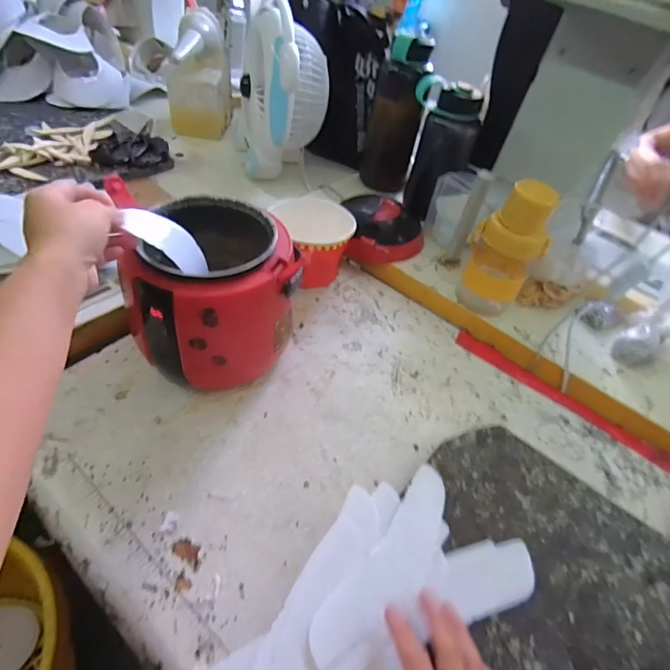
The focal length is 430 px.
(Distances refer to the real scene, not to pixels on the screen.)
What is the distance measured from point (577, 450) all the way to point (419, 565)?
263 mm

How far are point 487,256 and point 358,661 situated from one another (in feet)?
1.541

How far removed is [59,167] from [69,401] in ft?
1.462

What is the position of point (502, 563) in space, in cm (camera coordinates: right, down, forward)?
(15.3, 21.0, 39.4)

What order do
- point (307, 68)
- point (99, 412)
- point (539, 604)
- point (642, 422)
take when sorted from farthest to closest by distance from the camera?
point (307, 68) → point (642, 422) → point (99, 412) → point (539, 604)

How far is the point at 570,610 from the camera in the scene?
0.376 metres

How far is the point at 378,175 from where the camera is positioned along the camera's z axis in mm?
837

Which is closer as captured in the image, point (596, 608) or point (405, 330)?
point (596, 608)

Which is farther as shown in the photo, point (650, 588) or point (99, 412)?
point (99, 412)

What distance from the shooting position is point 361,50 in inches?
33.00

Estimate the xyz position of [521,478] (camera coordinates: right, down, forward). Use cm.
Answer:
(19.7, 15.2, 45.5)

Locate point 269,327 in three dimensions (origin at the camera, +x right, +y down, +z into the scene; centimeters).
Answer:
(-7.0, -0.8, 45.9)

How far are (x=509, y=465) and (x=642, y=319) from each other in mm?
340

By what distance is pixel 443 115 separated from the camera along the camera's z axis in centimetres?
66.9

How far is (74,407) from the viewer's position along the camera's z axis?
18.65 inches

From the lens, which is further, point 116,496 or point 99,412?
point 99,412

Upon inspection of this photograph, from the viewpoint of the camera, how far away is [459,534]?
16.02 inches

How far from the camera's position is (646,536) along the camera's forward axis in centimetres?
42.8

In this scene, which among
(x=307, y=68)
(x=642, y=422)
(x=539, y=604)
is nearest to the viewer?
(x=539, y=604)

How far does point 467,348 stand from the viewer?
0.616m

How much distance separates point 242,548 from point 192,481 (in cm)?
8.5

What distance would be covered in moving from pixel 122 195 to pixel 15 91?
0.691 m

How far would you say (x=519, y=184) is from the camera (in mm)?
528
